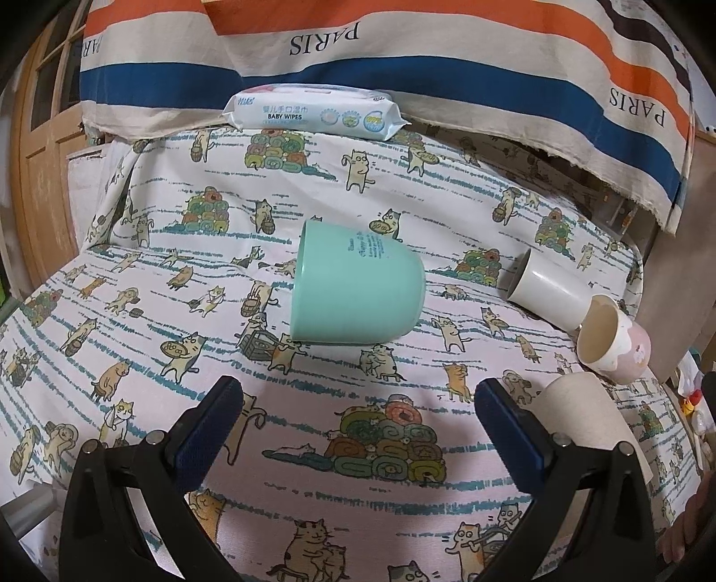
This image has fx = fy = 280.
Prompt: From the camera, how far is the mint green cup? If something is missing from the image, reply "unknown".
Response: around 17.2 centimetres

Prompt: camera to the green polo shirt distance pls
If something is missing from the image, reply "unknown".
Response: unknown

